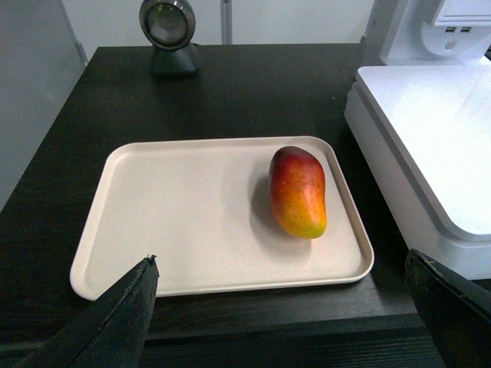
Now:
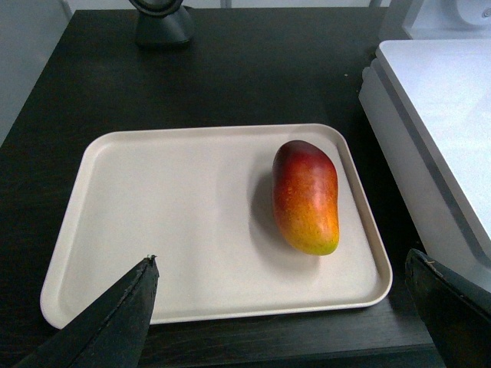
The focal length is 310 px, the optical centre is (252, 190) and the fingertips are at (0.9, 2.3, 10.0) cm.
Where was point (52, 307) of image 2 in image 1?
[80, 284]
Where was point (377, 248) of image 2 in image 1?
[360, 233]
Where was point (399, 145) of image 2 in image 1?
[378, 153]
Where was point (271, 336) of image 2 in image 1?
[269, 307]
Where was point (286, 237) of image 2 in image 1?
[281, 222]
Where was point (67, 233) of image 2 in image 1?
[92, 225]
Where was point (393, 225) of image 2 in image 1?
[375, 216]
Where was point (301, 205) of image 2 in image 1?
[293, 194]
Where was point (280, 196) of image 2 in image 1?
[275, 188]
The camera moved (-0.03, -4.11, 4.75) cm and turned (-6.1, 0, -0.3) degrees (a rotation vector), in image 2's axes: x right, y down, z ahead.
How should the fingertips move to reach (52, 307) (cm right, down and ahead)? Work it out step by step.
In image 1: (80, 284)
Lens distortion: small
With the camera's turn undone = (80, 284) rotated by (6.1, 0, 0.3) degrees = (84, 248)
Shift in y = 248 − 307 = -59 px
Pixels from centre = 248 − 190 = 58 px
Depth = (focal length × move down − pixels from centre × move ahead) / shift = (310 × (-4.11) − 58 × 4.75) / (-59) = (-1274.1 − 275.5) / (-59) = -1549.6 / (-59) = 26.3 cm
Right of the camera ≈ -17.2 cm
Down from the camera ≈ 10.0 cm
From the fingertips = (right, down, depth) − fingertips = (-17.2, 10.0, 26.3) − (0.9, 2.3, 10.0) = (-18.1, 7.7, 16.3) cm
Would closing now pinch that exact spot? no
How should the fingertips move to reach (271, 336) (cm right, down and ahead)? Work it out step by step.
In image 1: (269, 307)
Lens distortion: small
With the camera's turn undone = (269, 307) rotated by (6.1, 0, 0.3) degrees = (268, 271)
Shift in y = 271 − 336 = -65 px
Pixels from centre = 271 − 190 = 81 px
Depth = (focal length × move down − pixels from centre × move ahead) / shift = (310 × (-4.11) − 81 × 4.75) / (-65) = (-1274.1 − 384.75) / (-65) = -1658.85 / (-65) = 25.5 cm
Right of the camera = (x − centre x) × depth / focal length = (271 − 252) × 25.5 / 310 = 1.6 cm
Down from the camera = (y − centre y) × depth / focal length = (336 − 190) × 25.5 / 310 = 12.0 cm
From the fingertips = (right, down, depth) − fingertips = (1.6, 12.0, 25.5) − (0.9, 2.3, 10.0) = (0.7, 9.7, 15.5) cm
Would closing now pinch that exact spot? no
